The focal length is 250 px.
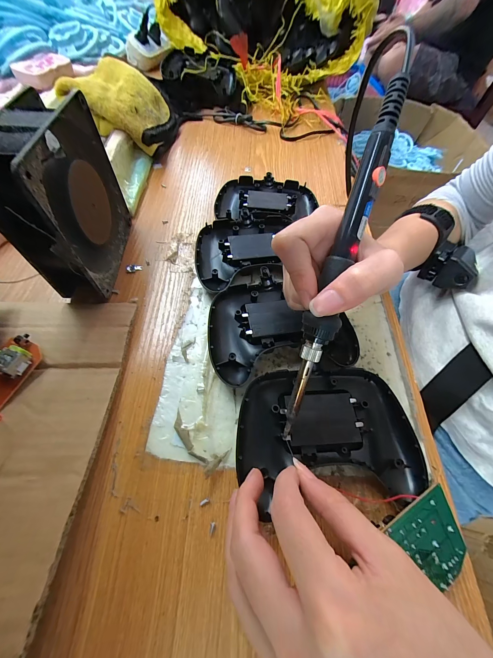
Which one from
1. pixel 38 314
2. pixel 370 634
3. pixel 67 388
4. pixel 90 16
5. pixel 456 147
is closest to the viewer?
pixel 370 634

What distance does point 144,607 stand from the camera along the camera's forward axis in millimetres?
141

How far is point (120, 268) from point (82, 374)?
4.69 inches

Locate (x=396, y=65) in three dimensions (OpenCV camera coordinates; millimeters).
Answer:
(845, -1486, 1413)

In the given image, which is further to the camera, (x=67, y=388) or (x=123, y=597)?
(x=67, y=388)

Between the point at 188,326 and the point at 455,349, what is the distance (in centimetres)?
26.4

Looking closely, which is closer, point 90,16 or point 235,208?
point 235,208

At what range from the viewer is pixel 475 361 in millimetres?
234

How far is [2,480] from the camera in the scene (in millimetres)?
146

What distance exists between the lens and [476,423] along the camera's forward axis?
23.7cm

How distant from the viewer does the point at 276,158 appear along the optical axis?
390 mm

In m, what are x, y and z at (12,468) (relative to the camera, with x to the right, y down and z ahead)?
(-0.141, 0.084, 0.151)

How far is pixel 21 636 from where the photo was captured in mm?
109

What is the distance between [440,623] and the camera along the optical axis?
9.0cm

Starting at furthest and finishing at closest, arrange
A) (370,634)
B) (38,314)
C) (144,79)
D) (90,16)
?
(90,16) → (144,79) → (38,314) → (370,634)

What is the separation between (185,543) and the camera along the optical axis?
6.12 inches

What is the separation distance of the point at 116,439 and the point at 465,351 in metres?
0.317

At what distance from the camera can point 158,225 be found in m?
0.301

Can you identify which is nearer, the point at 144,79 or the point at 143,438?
the point at 143,438

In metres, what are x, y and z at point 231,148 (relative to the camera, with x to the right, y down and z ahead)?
(-0.025, -0.290, 0.402)

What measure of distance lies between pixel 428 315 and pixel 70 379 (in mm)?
365

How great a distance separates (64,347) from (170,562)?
0.173 meters

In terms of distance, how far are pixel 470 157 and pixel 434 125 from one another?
29.5cm
